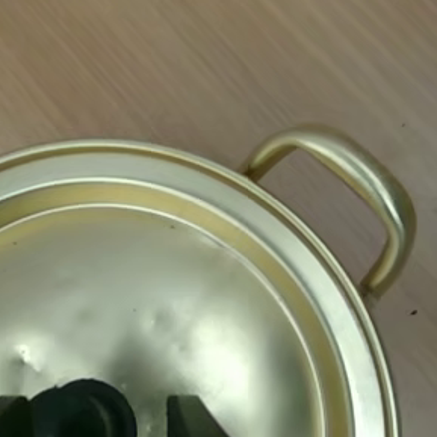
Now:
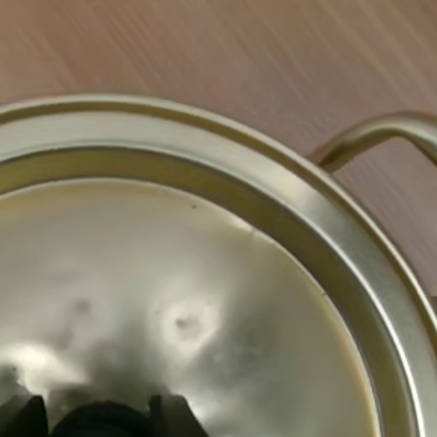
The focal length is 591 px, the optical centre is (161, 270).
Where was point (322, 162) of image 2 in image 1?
[244, 177]
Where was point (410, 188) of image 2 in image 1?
hidden
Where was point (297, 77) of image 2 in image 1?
[260, 89]
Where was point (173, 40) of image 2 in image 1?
[145, 68]
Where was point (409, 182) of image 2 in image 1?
hidden
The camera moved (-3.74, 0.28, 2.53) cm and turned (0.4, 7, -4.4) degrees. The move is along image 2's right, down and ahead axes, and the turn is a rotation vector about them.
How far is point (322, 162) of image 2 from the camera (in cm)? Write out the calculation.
Match in image 1: (244, 177)
Lens distortion: small
With the camera's turn undone = (244, 177) rotated by (-0.4, -7, 4.4) degrees = (178, 186)
Parallax in x = 178 - 322 = -144 px
Pixels from centre = 178 - 161 = 17 px
Depth = (focal length * move right - pixels from centre * move ahead) / parallax = (591 * (-3.74) - 17 * 2.53) / (-144) = (-2210.34 - 43.01) / (-144) = -2253.35 / (-144) = 15.6 cm
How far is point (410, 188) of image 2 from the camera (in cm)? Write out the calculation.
Match in image 1: hidden, so can't triangulate
Depth ≈ 23.2 cm
